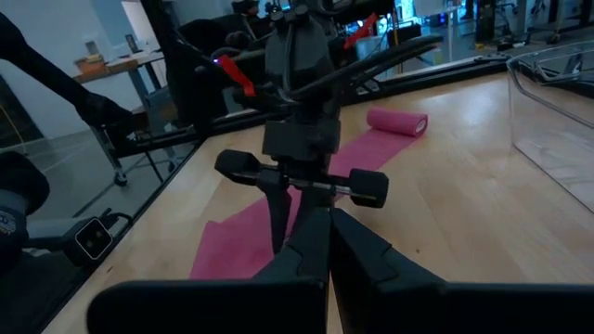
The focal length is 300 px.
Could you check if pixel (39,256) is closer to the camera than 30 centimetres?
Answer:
no
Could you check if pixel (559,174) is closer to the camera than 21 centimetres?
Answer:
no
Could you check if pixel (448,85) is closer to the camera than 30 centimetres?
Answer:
no
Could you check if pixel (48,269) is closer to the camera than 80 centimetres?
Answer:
yes
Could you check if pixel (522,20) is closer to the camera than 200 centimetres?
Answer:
no
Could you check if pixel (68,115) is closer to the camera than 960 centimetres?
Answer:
yes
